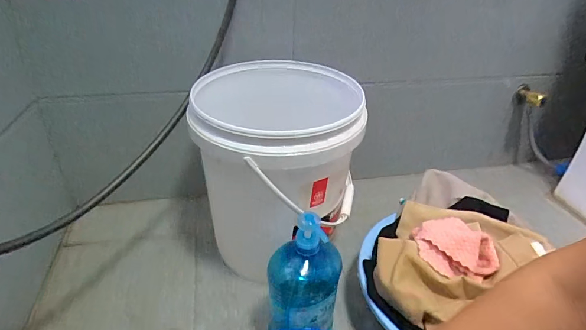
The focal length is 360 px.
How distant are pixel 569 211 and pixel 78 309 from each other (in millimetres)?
1099

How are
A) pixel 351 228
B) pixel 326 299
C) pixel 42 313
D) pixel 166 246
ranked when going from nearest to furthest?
pixel 326 299 < pixel 42 313 < pixel 166 246 < pixel 351 228

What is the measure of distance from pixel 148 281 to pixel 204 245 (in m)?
0.129

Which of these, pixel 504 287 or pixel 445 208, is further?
pixel 445 208

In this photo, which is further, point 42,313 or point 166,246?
point 166,246

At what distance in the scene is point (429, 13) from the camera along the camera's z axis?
0.858 meters

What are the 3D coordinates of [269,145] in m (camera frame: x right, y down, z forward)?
(-0.034, -0.027, 0.500)

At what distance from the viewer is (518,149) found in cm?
105.0

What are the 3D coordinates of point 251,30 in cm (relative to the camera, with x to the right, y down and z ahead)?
(-8.2, -26.5, 69.8)

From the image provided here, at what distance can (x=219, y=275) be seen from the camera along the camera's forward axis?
71.0 cm

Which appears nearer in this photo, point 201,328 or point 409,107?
point 201,328

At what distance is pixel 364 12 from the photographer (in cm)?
78.0

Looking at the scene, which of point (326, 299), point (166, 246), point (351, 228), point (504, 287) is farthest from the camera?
point (351, 228)

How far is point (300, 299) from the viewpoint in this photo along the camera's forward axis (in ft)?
1.716

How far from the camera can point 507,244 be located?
0.614 metres

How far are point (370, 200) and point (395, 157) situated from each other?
6.79 inches

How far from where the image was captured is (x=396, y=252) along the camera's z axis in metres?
0.594

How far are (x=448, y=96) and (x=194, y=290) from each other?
2.434 ft

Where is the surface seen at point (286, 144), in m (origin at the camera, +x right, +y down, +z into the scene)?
(-0.010, -0.029, 0.504)

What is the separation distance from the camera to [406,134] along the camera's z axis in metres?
0.974

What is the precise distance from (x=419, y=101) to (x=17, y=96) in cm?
85.9

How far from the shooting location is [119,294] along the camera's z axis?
0.648 meters

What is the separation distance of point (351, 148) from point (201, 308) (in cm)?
39.5
